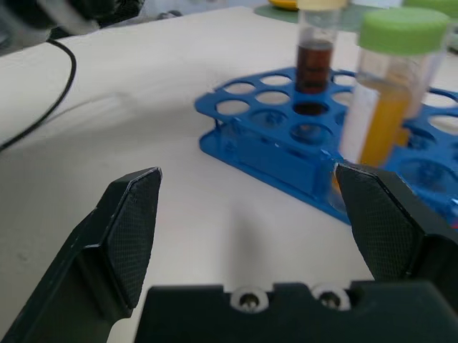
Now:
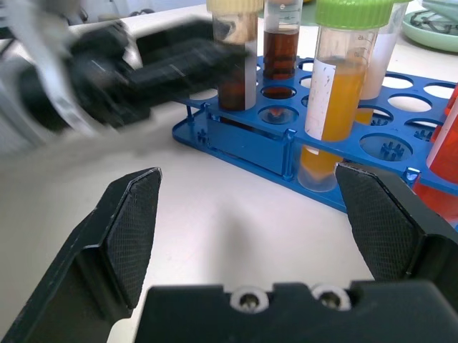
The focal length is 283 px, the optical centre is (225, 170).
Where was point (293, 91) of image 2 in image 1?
[326, 108]
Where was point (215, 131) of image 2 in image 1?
[242, 145]
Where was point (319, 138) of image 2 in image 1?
[354, 161]
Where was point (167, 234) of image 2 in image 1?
[192, 251]
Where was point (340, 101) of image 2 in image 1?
[379, 125]
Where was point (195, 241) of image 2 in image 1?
[221, 261]
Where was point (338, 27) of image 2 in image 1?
[382, 50]
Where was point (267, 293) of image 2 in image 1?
on the gripper
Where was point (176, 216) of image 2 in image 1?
[202, 233]
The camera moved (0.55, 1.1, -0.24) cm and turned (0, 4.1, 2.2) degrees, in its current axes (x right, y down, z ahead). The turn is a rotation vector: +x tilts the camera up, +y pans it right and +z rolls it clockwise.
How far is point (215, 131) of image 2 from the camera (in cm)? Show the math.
Same point in image 1: (242, 145)
Lens distortion: small
Corrected for the turn = (242, 145) rotated by (0, -4.1, -2.2) degrees = (221, 145)
Disparity in y = 145 - 131 = 14 px
Pixels from centre = 145 - 170 = -25 px
Depth = (focal length * move down - pixels from centre * move ahead) / disparity = (283 * 1.1 - (-25) * (-0.24)) / 14 = (311.3 - 6) / 14 = 305.3 / 14 = 21.8 cm
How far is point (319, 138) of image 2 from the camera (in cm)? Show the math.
Same point in image 1: (354, 161)
Lens distortion: small
Corrected for the turn = (354, 161) rotated by (0, -4.1, -2.2) degrees = (330, 157)
Disparity in y = 157 - 138 = 19 px
Pixels from centre = 157 - 170 = -13 px
Depth = (focal length * move down - pixels from centre * move ahead) / disparity = (283 * 1.1 - (-13) * (-0.24)) / 19 = (311.3 - 3.12) / 19 = 308.18 / 19 = 16.2 cm
